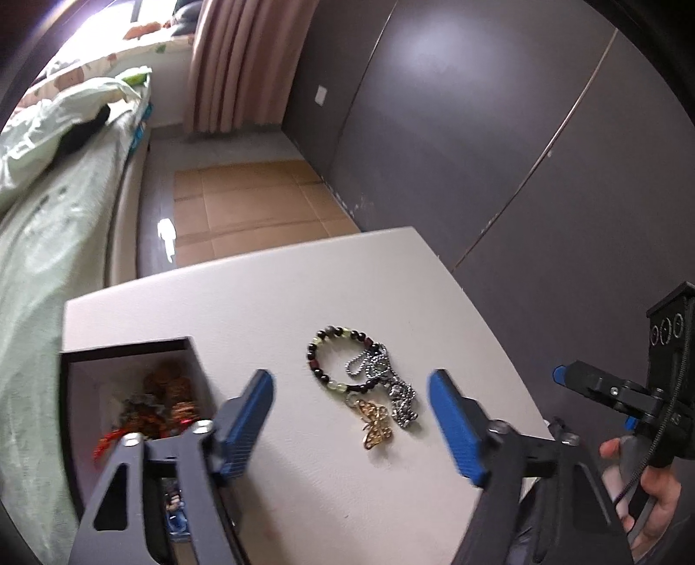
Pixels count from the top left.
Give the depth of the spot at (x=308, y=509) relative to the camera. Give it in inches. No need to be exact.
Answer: The spot at (x=308, y=509) sits about 6 in away.
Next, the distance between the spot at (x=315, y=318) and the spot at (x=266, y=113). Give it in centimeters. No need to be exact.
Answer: I'd say 154 cm.
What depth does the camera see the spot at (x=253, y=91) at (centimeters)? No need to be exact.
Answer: 103 cm from the camera.
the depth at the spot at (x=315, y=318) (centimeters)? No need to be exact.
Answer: About 23 cm.
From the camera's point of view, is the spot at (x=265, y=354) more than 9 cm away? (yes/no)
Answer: yes
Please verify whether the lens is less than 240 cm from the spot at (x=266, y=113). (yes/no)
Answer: yes
